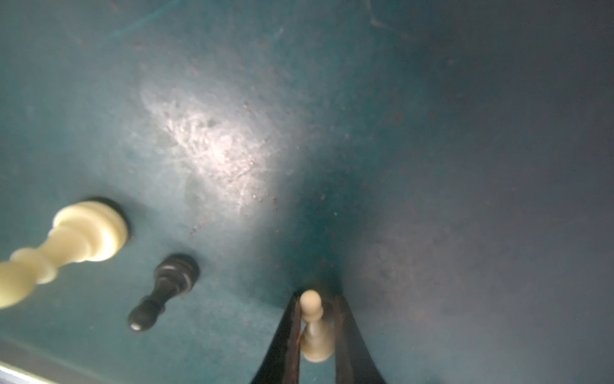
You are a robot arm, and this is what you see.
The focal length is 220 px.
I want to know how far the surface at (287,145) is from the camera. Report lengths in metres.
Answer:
0.074 metres or so.
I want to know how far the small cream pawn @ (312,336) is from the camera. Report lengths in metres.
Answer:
0.096 metres or so.
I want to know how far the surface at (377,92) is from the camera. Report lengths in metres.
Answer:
0.068 metres or so.
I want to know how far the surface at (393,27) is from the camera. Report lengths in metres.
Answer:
0.062 metres or so.
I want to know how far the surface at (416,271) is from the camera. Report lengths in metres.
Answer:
0.091 metres or so.
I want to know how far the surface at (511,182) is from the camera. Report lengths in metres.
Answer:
0.077 metres or so.
